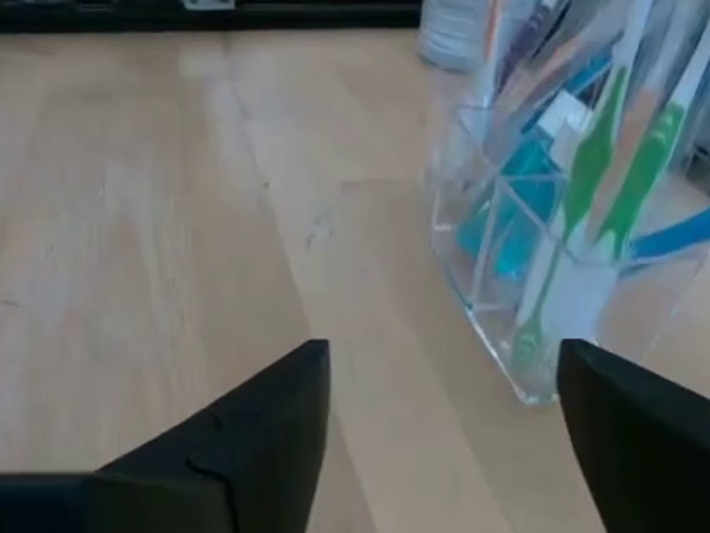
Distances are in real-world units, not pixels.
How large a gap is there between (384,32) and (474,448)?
51.8 cm

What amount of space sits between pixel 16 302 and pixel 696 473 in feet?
0.928

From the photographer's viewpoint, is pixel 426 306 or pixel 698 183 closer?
pixel 426 306

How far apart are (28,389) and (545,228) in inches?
8.49

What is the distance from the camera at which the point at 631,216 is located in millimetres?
202

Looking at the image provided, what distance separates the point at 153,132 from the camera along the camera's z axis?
40.1 centimetres

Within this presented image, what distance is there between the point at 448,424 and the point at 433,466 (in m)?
0.021

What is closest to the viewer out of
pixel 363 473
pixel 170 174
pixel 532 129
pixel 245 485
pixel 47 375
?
pixel 245 485

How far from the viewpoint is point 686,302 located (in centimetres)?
29.2

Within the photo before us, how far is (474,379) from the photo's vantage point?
24.4 cm

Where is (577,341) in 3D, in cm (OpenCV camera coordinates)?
(4.1, 1.4, 10.1)

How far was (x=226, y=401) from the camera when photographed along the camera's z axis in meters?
0.078

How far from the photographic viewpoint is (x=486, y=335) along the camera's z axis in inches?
10.43

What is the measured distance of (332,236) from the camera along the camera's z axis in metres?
0.320

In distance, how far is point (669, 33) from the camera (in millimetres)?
196

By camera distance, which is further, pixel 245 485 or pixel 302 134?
pixel 302 134

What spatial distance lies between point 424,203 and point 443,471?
183 millimetres

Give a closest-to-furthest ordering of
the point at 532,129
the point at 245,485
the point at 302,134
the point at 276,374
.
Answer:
1. the point at 245,485
2. the point at 276,374
3. the point at 532,129
4. the point at 302,134

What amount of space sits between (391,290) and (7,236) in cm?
20.4

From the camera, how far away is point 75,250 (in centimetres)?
29.8

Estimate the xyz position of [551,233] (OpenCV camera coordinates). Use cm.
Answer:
(7.6, -1.3, 21.2)

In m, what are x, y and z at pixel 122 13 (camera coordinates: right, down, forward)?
(-0.221, -0.242, 0.544)

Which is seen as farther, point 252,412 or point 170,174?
point 170,174
